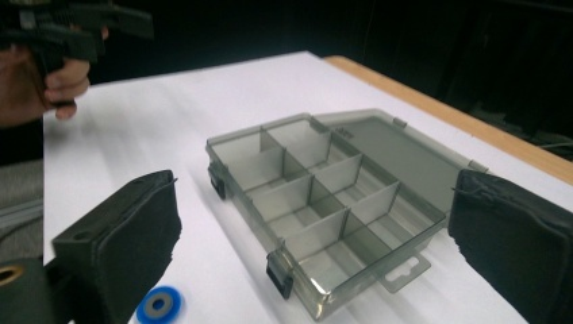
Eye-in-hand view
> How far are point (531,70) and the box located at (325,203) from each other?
About 192.0 cm, straight-line.
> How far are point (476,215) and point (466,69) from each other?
About 156.8 cm, straight-line.
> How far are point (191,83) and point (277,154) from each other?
About 29.1 cm, straight-line.
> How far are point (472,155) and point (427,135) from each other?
About 6.1 cm, straight-line.
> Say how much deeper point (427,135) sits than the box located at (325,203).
Estimated 14.7 cm.
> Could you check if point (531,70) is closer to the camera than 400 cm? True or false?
true
